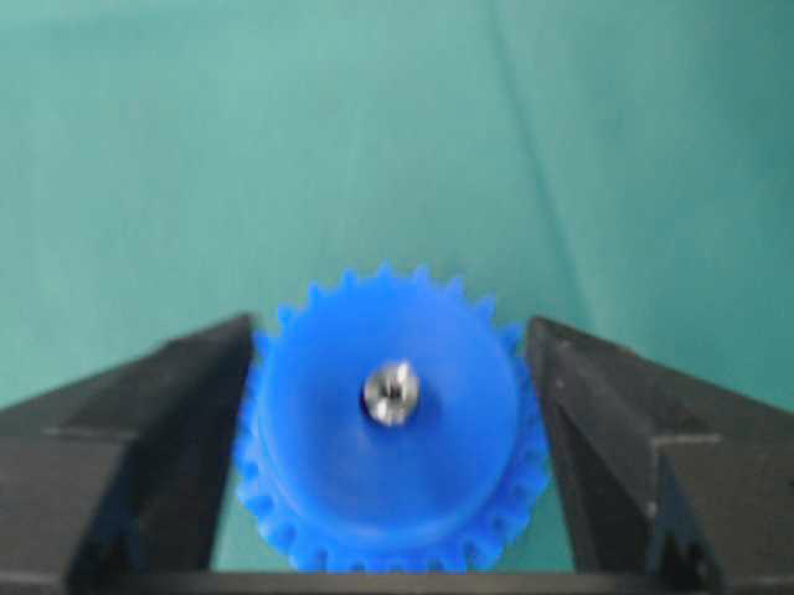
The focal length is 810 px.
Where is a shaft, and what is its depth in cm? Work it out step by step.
Location: (391, 394)
Edge pixels: (390, 363), (390, 427)
Apparent size = 427 - 363 = 64 px
Physical size ≈ 1.4 cm
Distance from the camera = focal length * physical size / apparent size = 810 * 1.4 / 64 = 17.7 cm
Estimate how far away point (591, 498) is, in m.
0.124
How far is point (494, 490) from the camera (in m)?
0.181
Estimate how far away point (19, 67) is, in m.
0.270
